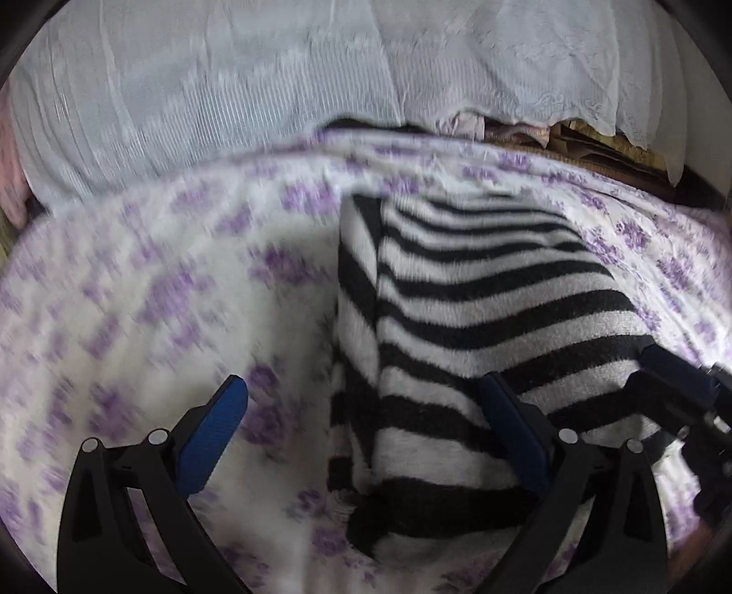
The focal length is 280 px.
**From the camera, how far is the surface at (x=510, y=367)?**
4.2 in

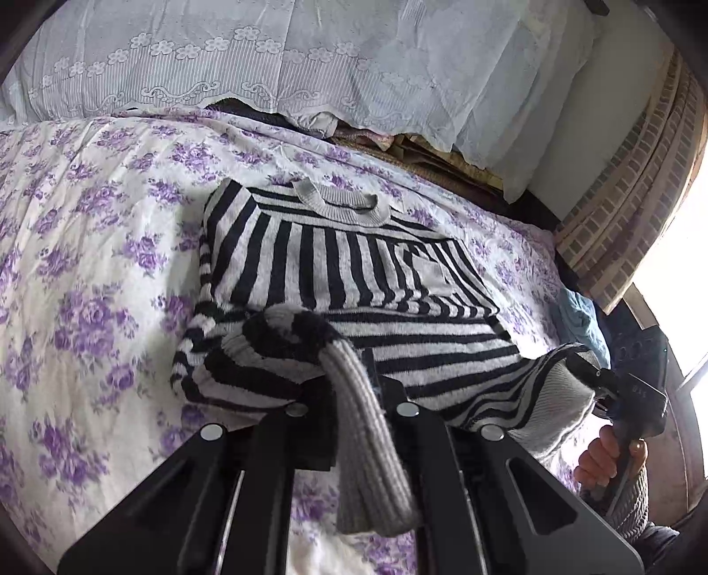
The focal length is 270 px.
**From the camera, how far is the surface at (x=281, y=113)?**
19.4 in

